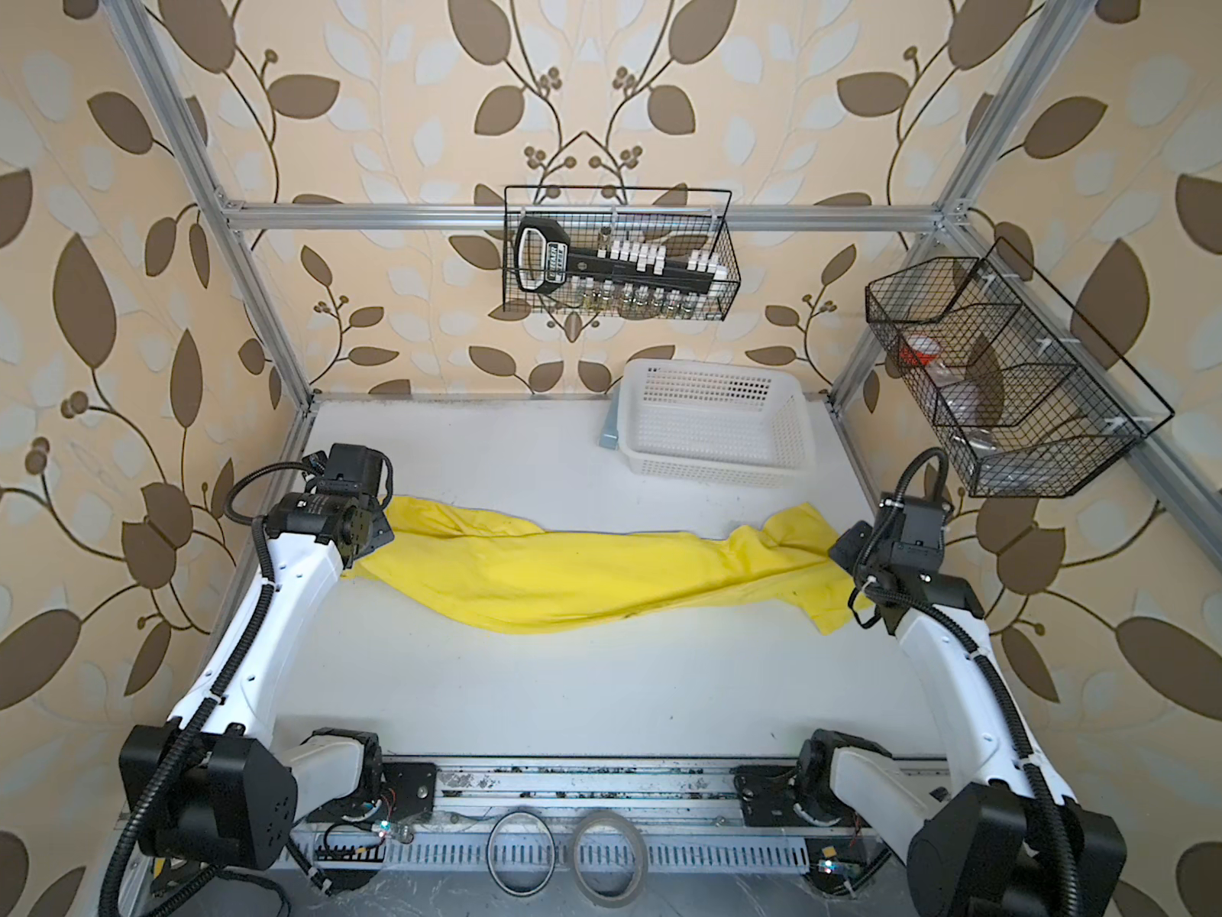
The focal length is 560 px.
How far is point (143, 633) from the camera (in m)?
0.786
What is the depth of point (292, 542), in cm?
52.2
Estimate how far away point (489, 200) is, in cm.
92.5
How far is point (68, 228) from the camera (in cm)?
66.1
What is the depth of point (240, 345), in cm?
104.5
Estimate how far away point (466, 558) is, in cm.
91.5
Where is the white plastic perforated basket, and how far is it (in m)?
(738, 427), 1.180 m
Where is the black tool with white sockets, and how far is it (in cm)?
(545, 262), 87.2 cm
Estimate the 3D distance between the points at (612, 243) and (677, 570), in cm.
52.6
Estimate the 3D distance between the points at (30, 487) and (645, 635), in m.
0.795
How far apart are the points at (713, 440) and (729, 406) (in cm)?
8.5
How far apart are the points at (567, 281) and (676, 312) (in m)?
0.182
